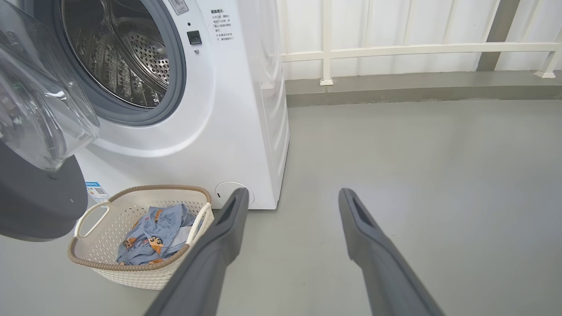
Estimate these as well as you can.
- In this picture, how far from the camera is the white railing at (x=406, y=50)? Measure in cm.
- Roughly 106.6 cm.
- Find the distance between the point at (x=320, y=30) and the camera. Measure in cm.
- That's 110.8 cm.
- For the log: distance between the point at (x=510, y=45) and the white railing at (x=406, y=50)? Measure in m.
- Roughly 0.481 m.
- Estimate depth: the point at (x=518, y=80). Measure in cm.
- 102.2 cm or so.
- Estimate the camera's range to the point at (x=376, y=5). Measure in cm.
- 103.0 cm from the camera.
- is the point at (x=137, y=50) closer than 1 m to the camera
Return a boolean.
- True
